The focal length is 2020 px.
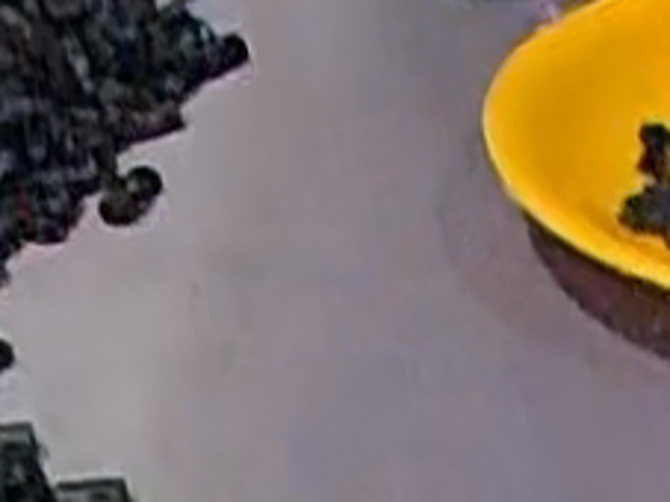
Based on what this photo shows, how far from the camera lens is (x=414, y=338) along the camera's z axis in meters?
0.638

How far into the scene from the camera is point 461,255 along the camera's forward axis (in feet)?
2.167

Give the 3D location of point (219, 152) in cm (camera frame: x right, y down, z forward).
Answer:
(-4.3, -3.7, 76.7)

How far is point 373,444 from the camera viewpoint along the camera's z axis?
596 mm

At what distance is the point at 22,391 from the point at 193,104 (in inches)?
8.16

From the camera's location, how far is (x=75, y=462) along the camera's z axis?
0.579m

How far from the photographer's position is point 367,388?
2.010ft

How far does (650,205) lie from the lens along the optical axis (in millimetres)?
683

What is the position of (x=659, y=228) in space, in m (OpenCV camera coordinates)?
(0.108, -0.007, 0.671)

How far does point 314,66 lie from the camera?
2.664ft

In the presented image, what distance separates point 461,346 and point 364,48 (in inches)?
8.58

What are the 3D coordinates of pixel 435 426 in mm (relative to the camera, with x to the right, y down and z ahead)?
(30, 52, 596)

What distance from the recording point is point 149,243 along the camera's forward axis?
70.0 centimetres

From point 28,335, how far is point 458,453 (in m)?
0.147

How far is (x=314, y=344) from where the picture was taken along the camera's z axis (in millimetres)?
643
